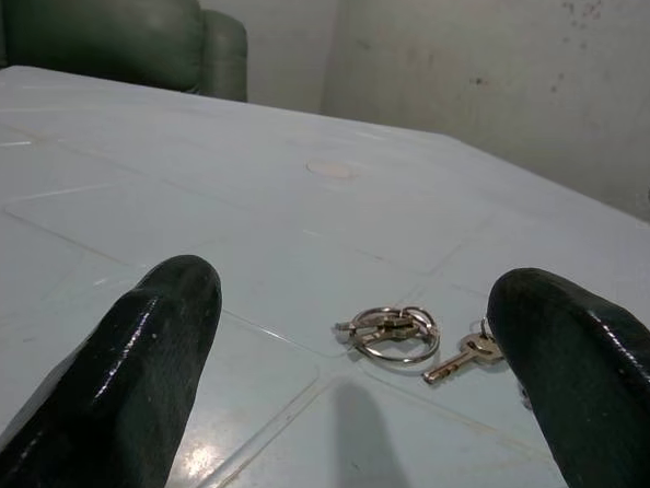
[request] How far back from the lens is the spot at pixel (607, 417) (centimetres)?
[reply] Roughly 6.5 centimetres.
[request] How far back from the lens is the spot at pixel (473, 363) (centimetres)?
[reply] Roughly 20.2 centimetres.
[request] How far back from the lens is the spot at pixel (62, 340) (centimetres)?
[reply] Roughly 16.7 centimetres.
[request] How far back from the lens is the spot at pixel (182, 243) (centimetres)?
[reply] Roughly 25.7 centimetres.
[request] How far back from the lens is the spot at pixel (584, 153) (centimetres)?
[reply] Roughly 81.7 centimetres.
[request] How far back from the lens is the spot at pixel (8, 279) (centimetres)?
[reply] Roughly 19.5 centimetres.
